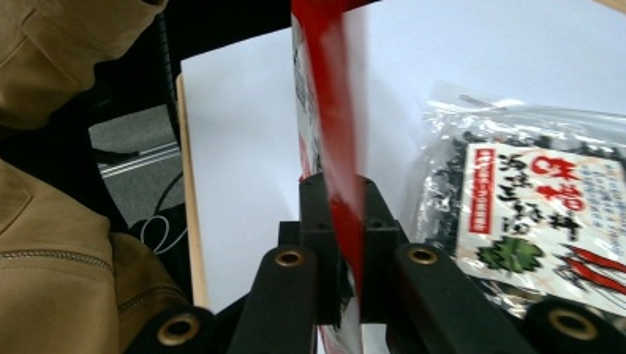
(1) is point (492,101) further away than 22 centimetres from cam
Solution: Yes
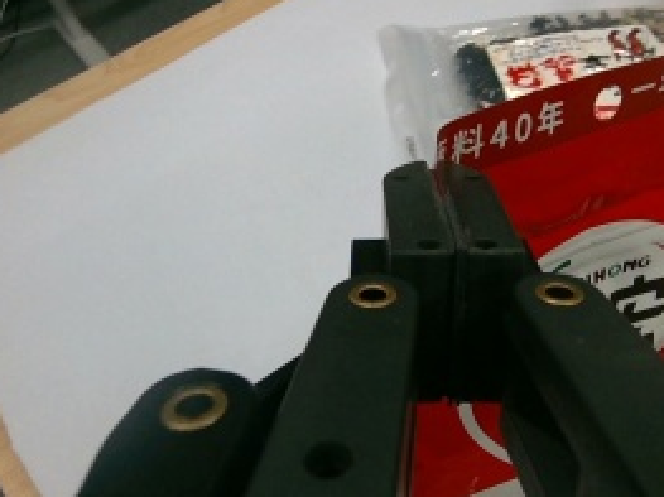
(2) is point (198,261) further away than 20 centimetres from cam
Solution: Yes
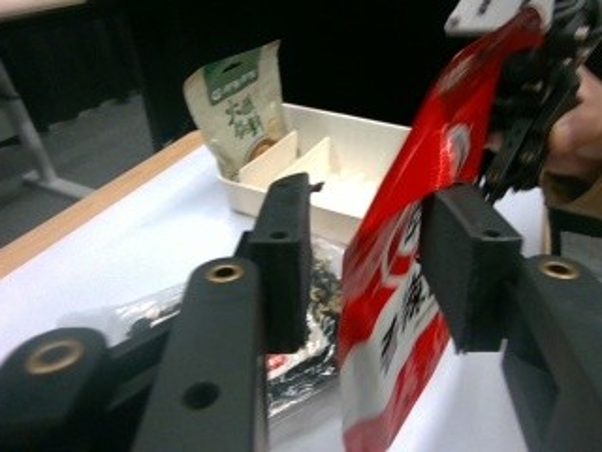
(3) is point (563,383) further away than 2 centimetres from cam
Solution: Yes
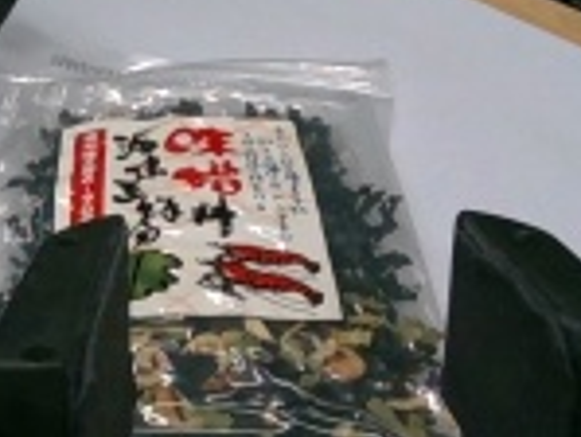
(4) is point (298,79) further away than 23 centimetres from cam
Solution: Yes
